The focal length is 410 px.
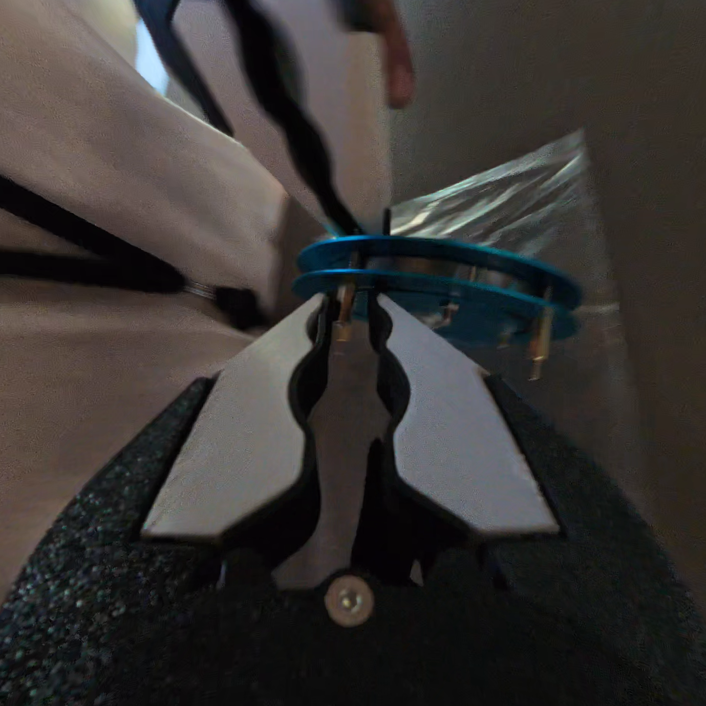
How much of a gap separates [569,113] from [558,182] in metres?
0.040

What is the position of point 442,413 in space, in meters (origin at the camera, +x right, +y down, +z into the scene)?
(0.018, 0.012, 0.085)

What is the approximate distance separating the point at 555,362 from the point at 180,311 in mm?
221

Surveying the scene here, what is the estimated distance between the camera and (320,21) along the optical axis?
0.109m

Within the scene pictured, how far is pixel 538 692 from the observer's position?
0.149ft

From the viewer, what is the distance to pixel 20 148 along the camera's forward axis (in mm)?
201

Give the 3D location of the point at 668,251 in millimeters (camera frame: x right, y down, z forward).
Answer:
(145, -48, 187)

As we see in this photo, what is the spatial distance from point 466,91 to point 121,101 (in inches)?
8.51

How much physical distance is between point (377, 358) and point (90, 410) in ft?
0.524

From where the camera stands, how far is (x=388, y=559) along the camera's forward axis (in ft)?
0.768

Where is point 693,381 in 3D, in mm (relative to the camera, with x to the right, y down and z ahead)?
(145, 11, 175)

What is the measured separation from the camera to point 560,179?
218 mm

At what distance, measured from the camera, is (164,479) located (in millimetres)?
73

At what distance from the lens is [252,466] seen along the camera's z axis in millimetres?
75

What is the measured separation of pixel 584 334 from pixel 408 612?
0.187 meters

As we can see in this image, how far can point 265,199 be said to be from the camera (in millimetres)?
334

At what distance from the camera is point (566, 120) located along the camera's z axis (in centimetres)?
22.2

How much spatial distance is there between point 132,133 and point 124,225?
0.061m
